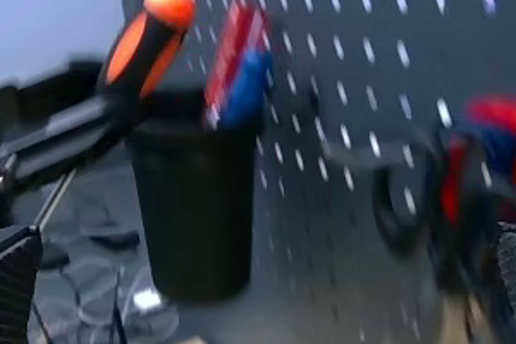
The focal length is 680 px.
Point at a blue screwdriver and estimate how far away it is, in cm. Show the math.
Location: (243, 64)
Edge pixels: (216, 59), (269, 72)
Span in pixels = √((269 − 216)² + (72 − 59)²) = 55 px
Real span ≈ 3.0 cm
Distance from the camera = focal length × real span ÷ span in pixels = 680 × 3.0 ÷ 55 = 37.1 cm
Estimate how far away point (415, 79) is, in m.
0.30
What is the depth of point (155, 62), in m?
0.31
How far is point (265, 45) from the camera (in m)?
0.40
